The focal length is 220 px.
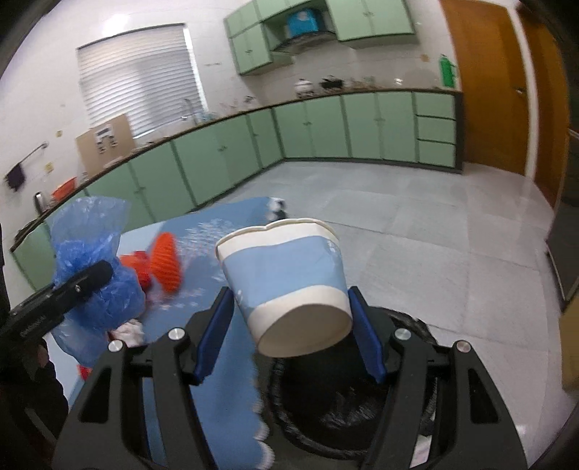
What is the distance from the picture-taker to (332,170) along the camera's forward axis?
211.1 cm

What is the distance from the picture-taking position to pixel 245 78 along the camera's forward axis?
8.181 ft

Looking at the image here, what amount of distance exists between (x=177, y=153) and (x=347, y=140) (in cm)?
165.2

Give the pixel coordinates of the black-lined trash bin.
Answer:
(362, 409)

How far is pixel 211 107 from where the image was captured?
89.22 inches

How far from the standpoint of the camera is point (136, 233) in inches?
23.07

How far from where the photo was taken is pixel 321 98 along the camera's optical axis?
1.943m

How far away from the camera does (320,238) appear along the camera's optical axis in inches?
5.11

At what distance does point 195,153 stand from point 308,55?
6.264ft

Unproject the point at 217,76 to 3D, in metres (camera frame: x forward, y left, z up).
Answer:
(2.182, 0.940, 2.057)

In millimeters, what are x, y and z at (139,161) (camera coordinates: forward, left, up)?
(1416, 1232, 609)

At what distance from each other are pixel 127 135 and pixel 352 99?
2.100 meters

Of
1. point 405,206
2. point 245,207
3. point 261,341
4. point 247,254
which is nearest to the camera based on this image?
point 261,341

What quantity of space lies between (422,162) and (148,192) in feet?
7.991

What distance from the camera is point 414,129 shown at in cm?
158.4

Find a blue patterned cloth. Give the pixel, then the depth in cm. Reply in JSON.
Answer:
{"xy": [224, 362], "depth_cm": 21.4}

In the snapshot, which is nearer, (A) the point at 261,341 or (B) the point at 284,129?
(A) the point at 261,341

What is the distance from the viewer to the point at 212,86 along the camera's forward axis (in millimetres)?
2181

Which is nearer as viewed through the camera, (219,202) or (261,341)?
(261,341)
